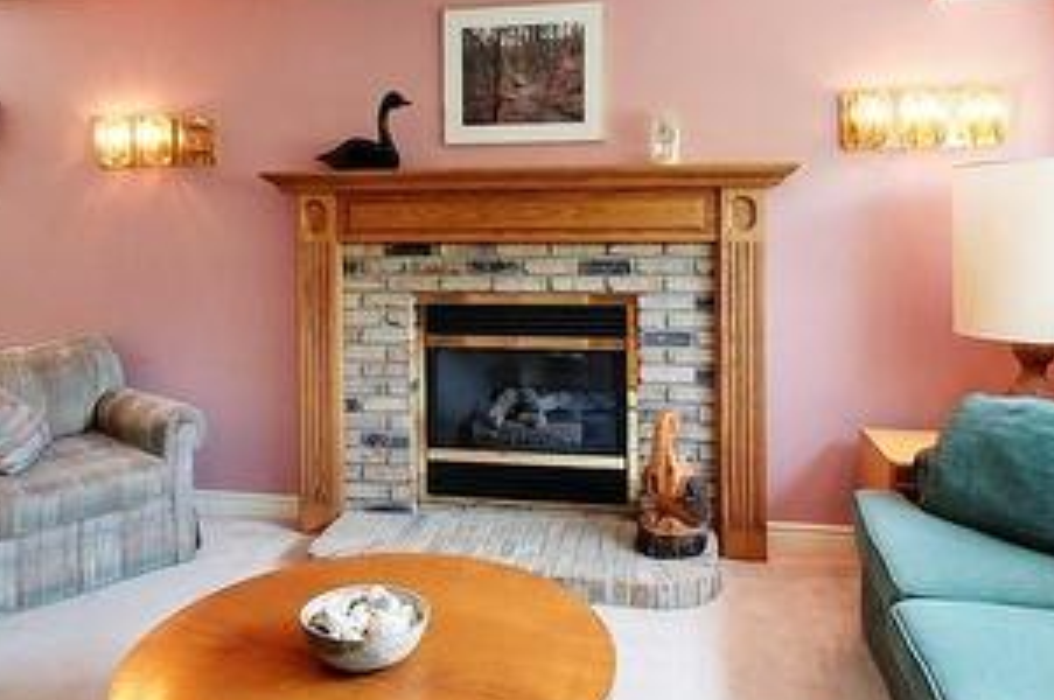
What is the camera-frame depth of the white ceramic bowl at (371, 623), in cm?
158.6
